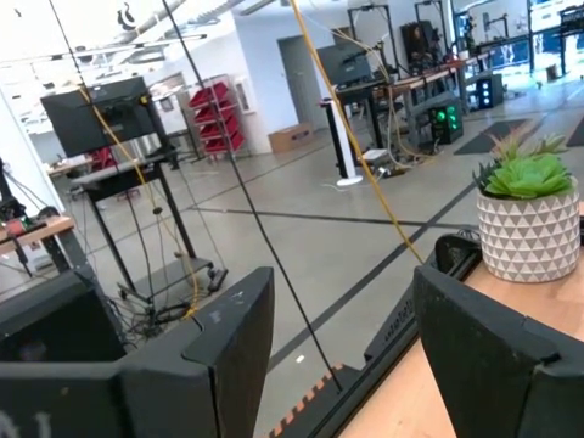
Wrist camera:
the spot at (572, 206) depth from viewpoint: 49 centimetres
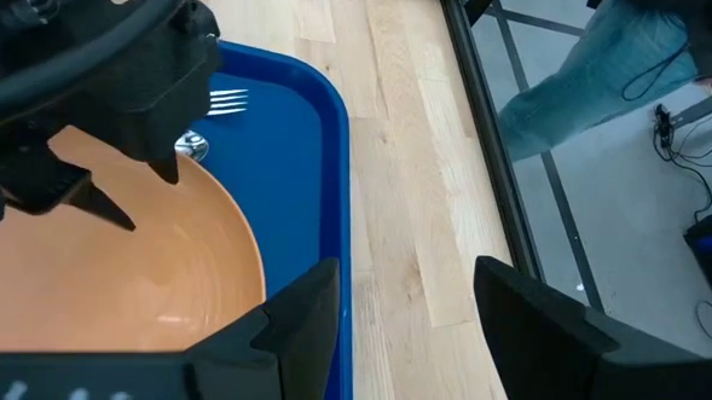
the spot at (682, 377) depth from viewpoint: 4 centimetres
